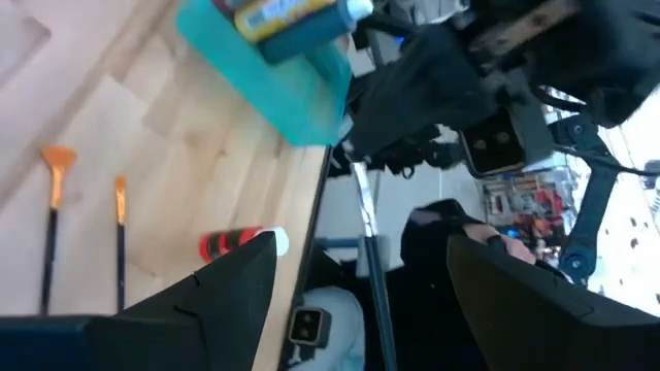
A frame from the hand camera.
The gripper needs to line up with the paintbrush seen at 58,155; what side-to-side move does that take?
left 22.4 centimeters
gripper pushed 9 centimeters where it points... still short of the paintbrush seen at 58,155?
yes
